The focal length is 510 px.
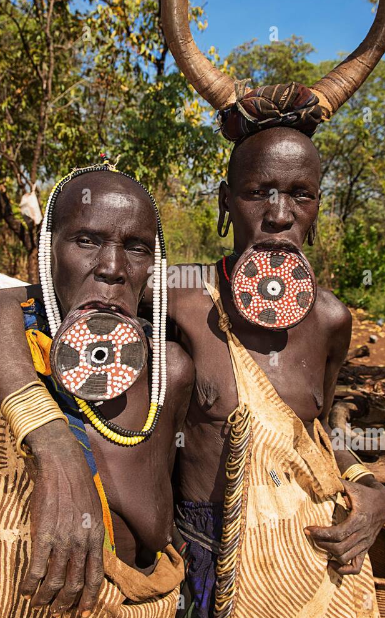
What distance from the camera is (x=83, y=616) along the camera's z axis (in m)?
1.21

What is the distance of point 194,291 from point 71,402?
69 cm

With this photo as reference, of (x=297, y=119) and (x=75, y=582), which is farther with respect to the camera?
(x=297, y=119)

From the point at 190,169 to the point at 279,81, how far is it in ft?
42.7

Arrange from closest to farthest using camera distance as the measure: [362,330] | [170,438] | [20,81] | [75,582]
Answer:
[75,582], [170,438], [20,81], [362,330]

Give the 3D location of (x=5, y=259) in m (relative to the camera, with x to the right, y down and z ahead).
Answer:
(-4.11, -1.09, 11.15)

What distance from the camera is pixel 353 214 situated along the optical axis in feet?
61.7

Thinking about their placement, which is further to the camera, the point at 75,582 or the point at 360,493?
the point at 360,493

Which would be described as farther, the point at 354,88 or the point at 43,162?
the point at 43,162

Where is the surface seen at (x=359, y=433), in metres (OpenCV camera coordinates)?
(1.08, 0.81, 3.35)

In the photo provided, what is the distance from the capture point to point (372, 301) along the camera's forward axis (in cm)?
1148

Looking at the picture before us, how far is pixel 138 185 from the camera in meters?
1.43

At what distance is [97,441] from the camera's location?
1446mm

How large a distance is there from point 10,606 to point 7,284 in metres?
1.87

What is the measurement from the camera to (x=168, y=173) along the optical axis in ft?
23.8

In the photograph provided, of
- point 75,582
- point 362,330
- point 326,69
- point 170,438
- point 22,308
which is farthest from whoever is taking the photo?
point 326,69

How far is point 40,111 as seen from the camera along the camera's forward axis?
25.2ft

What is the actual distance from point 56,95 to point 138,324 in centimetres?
741

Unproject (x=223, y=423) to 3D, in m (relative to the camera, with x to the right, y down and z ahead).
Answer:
(0.10, 0.39, 1.76)

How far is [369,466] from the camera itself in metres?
2.53

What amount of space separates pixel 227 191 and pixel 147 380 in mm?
767

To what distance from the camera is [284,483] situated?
5.66ft

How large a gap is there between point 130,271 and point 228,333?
1.86 feet
